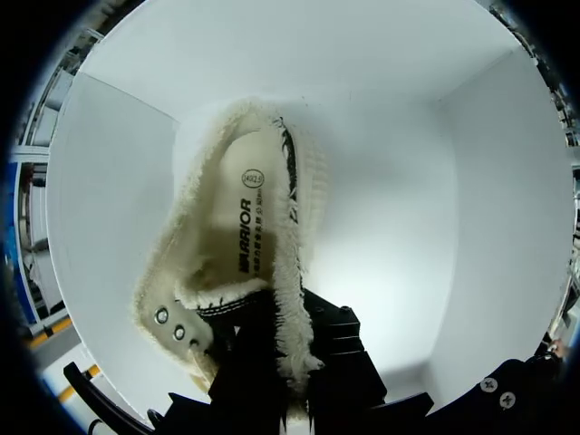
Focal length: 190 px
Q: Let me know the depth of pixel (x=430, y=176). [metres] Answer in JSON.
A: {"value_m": 0.145}
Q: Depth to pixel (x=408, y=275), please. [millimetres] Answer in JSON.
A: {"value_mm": 157}
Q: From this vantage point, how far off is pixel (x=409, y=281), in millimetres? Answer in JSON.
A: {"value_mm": 157}
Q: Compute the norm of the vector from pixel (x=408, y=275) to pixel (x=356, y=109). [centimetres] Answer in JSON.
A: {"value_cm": 16.1}
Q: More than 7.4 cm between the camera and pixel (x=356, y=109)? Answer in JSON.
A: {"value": true}
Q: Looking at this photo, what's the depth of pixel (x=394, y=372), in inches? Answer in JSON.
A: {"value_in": 6.8}
